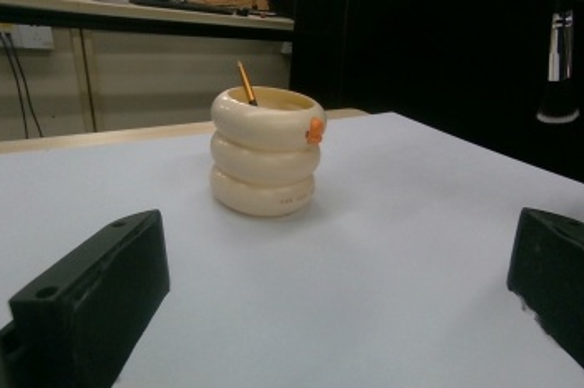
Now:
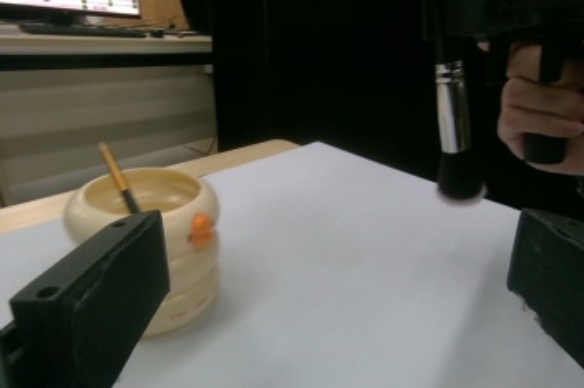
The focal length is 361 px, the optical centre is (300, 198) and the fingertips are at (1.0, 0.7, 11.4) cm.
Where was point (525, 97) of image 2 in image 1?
out of view
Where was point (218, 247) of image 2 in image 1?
[318, 158]
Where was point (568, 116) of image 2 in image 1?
out of view
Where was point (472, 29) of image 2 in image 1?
out of view
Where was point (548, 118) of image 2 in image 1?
out of view
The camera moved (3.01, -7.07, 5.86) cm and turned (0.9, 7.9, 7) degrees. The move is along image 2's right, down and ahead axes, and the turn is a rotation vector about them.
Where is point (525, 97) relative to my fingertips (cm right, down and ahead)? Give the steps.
Match in image 1: out of view, so can't triangulate
Estimated depth ~ 22.1 cm
Right of the camera ~ 13.9 cm
Down from the camera ~ -6.3 cm
Offset = (right, down, depth) - fingertips = (13.9, -6.3, 22.1) - (1.0, 0.7, 11.4) = (12.9, -7.0, 10.7) cm
Between the fingers? no
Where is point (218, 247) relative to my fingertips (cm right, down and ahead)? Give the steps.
Match in image 1: (318, 158)
Lens distortion: small
Without the rotation = (318, 158) rotated by (-0.9, -7.9, -7) degrees = (264, 165)
Disparity in y = 165 - 247 = -82 px
Pixels from centre = 165 - 198 = -33 px
Depth = (focal length * move down - pixels from centre * move ahead) / disparity = (361 * (-7.07) - (-33) * 5.86) / (-82) = (-2552.27 - (-193.38)) / (-82) = -2358.89 / (-82) = 28.8 cm
Right of the camera = (x - centre x) * depth / focal length = (218 - 300) * 28.8 / 361 = -6.5 cm
Down from the camera = (y - centre y) * depth / focal length = (247 - 198) * 28.8 / 361 = 3.9 cm
Offset = (right, down, depth) - fingertips = (-6.5, 3.9, 28.8) - (1.0, 0.7, 11.4) = (-7.5, 3.2, 17.4) cm
Between the fingers? no
